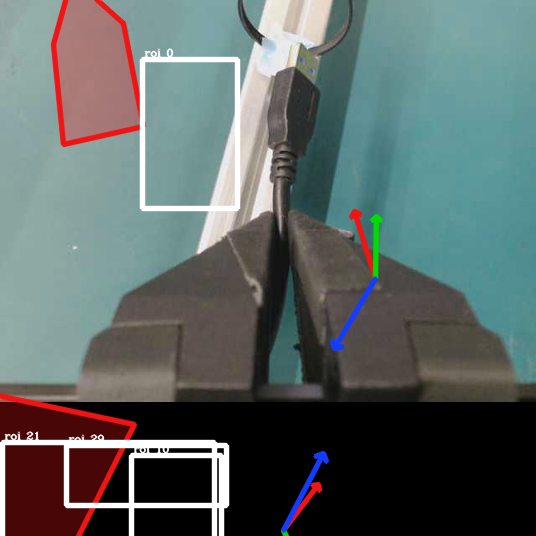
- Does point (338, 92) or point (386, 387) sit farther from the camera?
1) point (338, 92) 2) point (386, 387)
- 1)
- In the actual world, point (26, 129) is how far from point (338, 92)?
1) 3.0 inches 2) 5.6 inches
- 2)
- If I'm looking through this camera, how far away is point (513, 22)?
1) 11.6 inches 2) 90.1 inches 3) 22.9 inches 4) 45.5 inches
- 1)
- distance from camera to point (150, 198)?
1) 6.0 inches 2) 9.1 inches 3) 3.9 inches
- 2)
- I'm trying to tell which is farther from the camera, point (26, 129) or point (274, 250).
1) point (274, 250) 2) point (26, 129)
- 2)
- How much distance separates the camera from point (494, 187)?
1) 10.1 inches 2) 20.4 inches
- 1)
